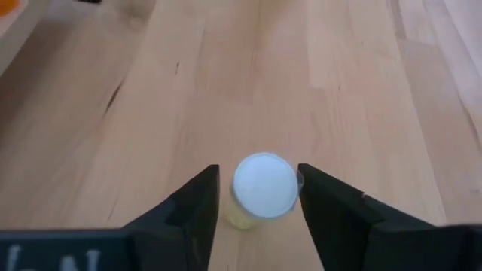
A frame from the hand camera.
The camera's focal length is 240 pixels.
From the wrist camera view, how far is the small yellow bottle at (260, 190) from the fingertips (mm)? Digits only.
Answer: 20
